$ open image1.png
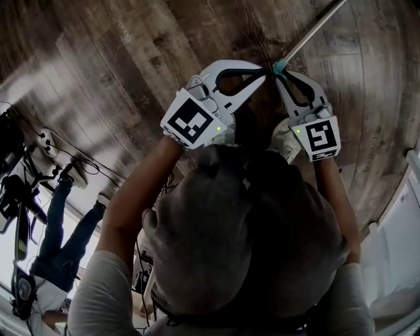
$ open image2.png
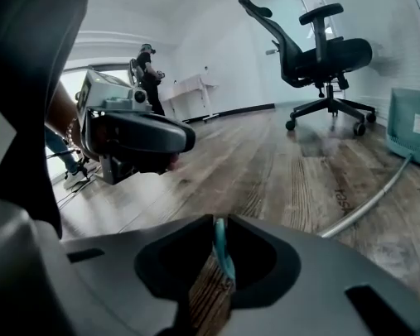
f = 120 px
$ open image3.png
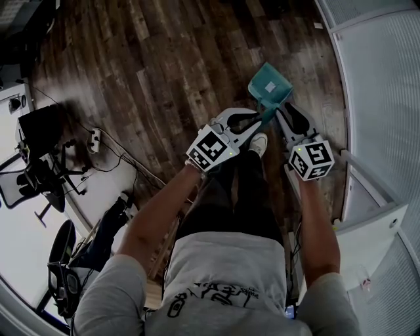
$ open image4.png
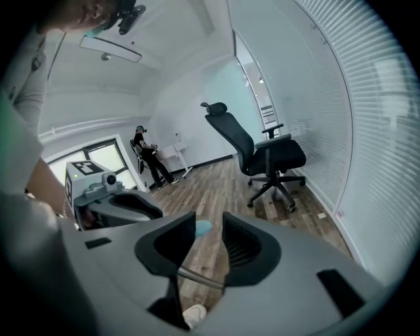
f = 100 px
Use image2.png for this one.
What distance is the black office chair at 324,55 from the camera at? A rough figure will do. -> Somewhere near 0.3 m.
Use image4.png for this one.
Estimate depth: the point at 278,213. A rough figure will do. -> It's 0.7 m away.
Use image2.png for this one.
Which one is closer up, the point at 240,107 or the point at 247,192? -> I'd say the point at 247,192.
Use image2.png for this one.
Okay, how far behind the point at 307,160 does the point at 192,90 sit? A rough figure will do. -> About 1.7 m further away.
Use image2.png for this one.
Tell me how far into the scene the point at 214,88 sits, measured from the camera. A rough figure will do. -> 2.3 m, roughly.
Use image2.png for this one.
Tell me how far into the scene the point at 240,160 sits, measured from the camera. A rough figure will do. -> 0.5 m, roughly.
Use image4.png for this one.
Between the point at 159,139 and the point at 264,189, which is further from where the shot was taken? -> Probably the point at 159,139.
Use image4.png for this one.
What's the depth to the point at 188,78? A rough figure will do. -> Depth: 2.0 m.
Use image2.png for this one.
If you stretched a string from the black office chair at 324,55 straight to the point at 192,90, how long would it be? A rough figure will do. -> approx 2.2 m
